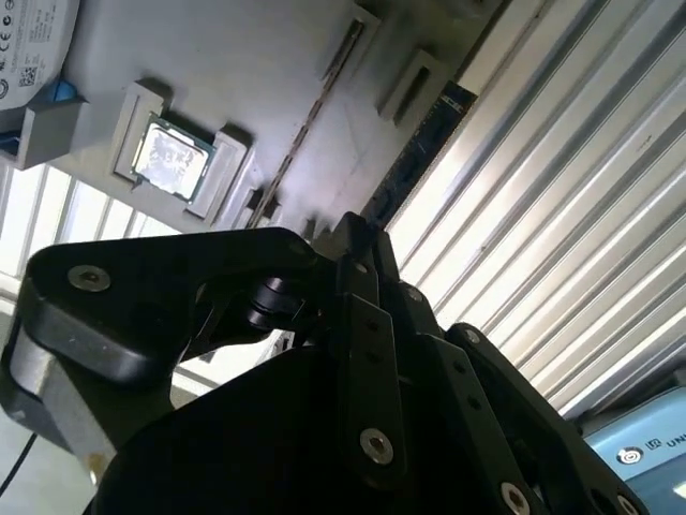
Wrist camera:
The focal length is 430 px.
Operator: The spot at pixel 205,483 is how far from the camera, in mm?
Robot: Roughly 56 millimetres
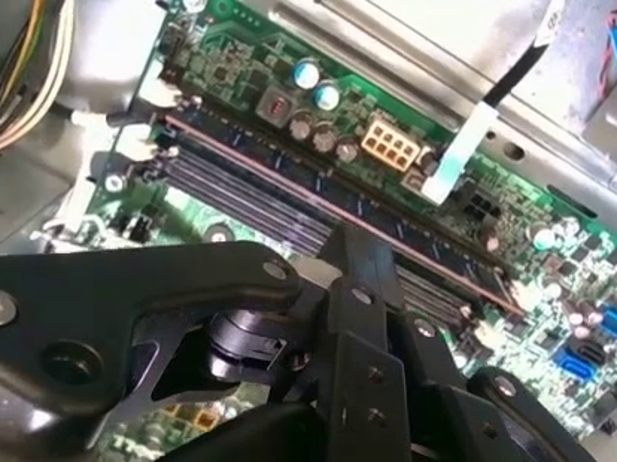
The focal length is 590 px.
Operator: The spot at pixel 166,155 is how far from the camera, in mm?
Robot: Roughly 210 millimetres
